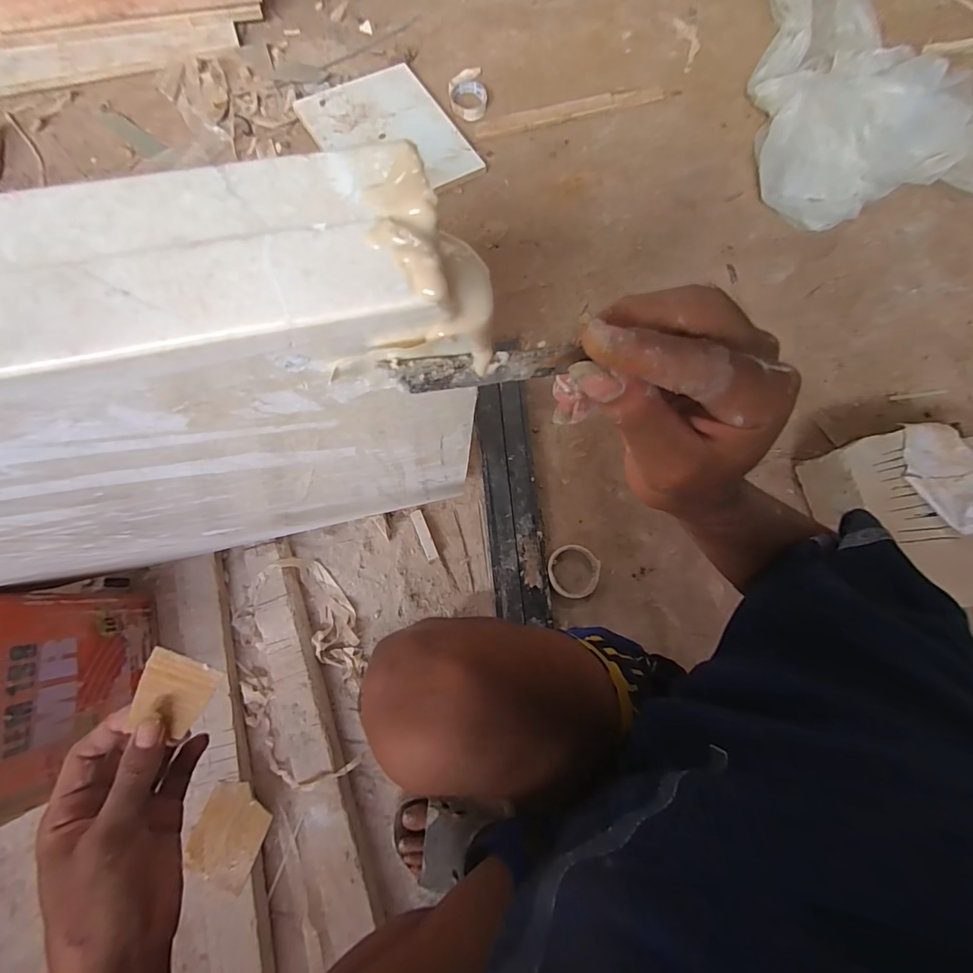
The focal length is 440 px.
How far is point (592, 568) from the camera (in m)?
0.72
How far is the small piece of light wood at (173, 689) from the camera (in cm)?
28.3
